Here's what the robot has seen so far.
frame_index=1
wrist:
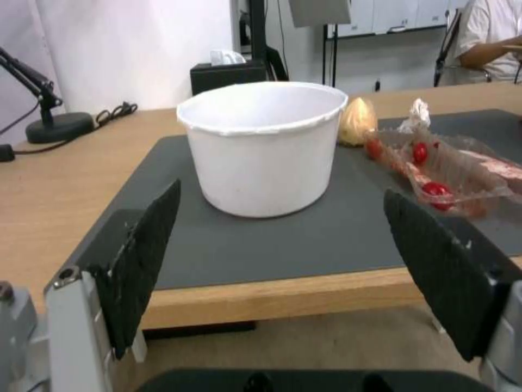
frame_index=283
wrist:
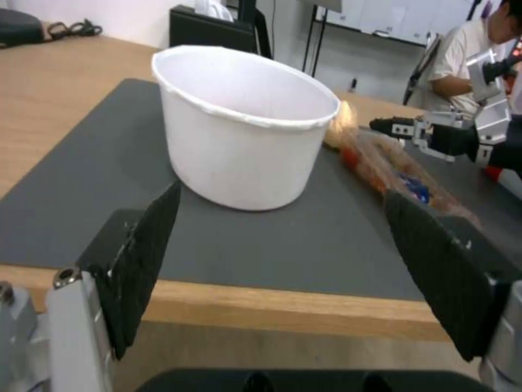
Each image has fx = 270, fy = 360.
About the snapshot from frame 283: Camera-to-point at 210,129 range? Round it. About 26cm.
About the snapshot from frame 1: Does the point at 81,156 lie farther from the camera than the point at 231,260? yes
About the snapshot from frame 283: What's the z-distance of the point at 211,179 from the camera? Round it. Maybe 30cm.
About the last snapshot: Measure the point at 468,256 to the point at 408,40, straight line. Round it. It's about 331cm.
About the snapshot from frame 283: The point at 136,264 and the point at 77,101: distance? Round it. Looks like 44cm.
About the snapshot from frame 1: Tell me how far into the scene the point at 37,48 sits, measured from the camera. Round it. The depth is 75cm.
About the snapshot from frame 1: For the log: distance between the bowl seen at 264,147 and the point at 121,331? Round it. Looks like 23cm.
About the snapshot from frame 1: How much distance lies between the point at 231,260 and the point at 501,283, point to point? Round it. approx 24cm
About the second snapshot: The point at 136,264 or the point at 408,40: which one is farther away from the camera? Looks like the point at 408,40.
